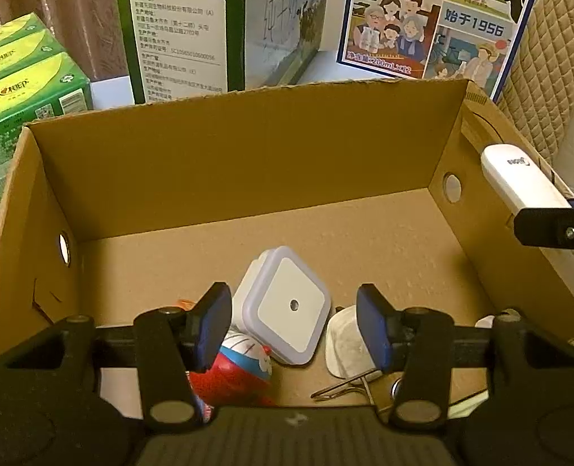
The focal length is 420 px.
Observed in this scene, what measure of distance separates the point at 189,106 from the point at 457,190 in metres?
0.235

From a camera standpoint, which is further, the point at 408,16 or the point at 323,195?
the point at 408,16

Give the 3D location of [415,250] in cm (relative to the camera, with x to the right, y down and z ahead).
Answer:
(11.0, 1.6, 35.0)

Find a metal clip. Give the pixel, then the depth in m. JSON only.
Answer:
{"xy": [352, 386], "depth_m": 0.269}

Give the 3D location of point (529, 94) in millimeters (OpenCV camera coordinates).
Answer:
(453, -249, 657)

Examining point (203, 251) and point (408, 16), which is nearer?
point (203, 251)

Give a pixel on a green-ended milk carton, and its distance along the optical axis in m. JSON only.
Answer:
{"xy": [217, 1], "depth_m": 0.276}

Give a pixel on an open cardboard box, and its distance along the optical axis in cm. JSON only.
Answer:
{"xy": [251, 102], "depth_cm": 26.3}

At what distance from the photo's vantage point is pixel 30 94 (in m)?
0.303

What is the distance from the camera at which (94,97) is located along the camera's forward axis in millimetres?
444

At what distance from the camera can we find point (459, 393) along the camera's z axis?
0.888 ft

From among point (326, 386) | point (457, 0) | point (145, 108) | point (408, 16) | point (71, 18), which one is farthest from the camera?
point (71, 18)

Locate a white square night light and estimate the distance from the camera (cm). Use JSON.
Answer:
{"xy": [288, 305], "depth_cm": 26.6}

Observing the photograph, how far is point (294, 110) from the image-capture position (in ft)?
0.910

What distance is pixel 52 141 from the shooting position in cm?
24.2

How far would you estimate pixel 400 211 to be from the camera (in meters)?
0.374

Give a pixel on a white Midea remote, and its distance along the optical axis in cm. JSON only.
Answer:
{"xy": [527, 187], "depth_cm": 19.4}

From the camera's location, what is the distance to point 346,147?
319 millimetres

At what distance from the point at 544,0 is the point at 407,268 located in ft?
1.802

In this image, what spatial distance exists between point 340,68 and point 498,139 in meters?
0.307

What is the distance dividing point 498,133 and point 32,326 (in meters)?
0.327

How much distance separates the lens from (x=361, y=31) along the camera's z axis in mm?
486
